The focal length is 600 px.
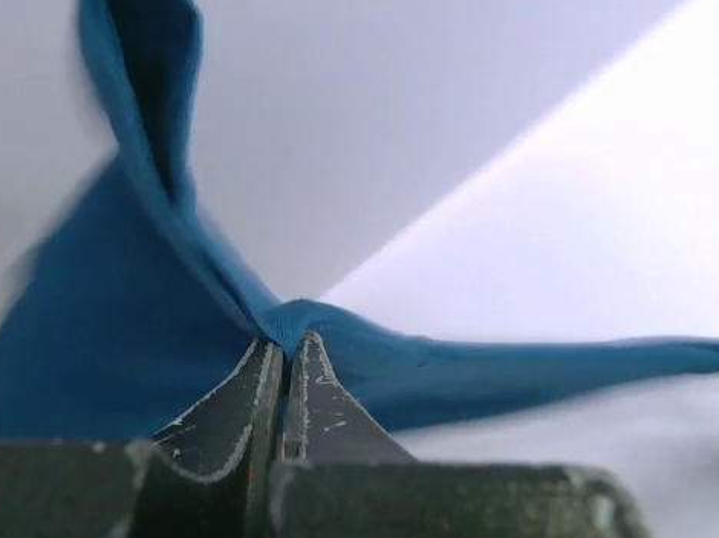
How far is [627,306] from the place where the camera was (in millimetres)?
772

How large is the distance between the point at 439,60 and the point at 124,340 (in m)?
0.55

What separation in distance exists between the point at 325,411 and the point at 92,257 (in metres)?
0.10

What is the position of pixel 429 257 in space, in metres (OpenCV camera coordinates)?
(0.108, -0.018, 0.947)

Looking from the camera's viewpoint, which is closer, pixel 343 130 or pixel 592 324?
pixel 343 130

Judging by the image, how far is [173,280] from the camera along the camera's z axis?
0.519 feet

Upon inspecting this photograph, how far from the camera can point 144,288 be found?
6.33 inches

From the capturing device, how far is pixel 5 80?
0.42 meters

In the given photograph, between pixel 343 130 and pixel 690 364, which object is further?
pixel 343 130

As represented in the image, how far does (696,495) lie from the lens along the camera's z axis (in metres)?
0.69

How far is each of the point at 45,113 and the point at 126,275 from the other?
14.71 inches

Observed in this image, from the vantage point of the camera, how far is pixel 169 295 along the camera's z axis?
159 mm

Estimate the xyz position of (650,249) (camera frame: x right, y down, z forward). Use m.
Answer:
(0.358, -0.023, 0.759)

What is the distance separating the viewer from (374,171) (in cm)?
77.5

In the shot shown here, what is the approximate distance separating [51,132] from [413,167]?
1.533ft

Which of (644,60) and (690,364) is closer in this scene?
(690,364)

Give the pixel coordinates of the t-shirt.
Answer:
[61, 344]

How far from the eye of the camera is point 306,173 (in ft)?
2.31
